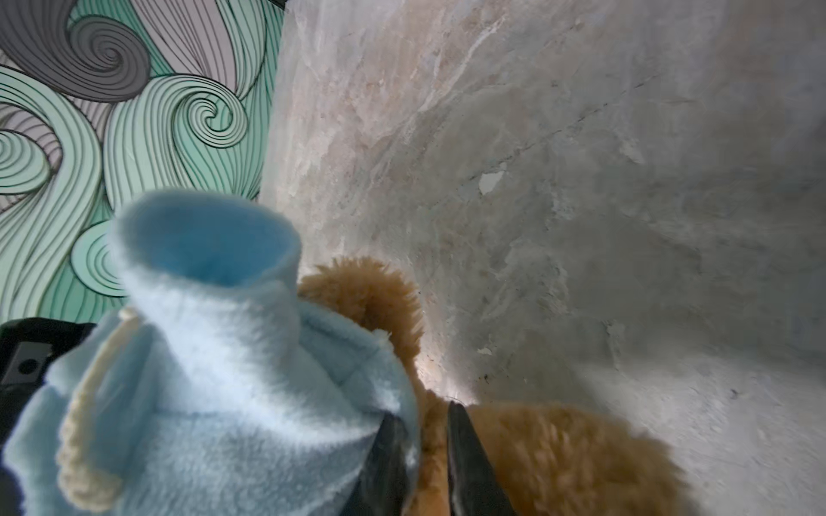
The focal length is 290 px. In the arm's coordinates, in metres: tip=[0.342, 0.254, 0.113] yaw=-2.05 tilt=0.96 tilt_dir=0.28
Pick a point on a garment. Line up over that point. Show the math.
Garment: pixel (208, 370)
Spot straight below the gripper: (421, 419)
Gap right in the image ≈ -0.010 m
Gap up in the image ≈ 0.021 m
Image right, in the arm's axes = (cos(yaw), sin(yaw)) = (cos(-2.05), sin(-2.05)) = (-0.461, -0.887)
Image up, in the arm's axes = (-sin(yaw), cos(yaw)) = (0.887, -0.461)
Move = gap right · image right + gap up · image up = -0.010 · (-0.461, -0.887) + 0.021 · (0.887, -0.461) = (0.023, -0.001) m
Goal = tip + move = (0.342, 0.254) + (0.023, -0.001) = (0.365, 0.253) m
Distance to move = √(0.023² + (-0.001)²) = 0.023 m
Lined up before moving (within 0.02 m)? 0.023 ≥ 0.02, so no
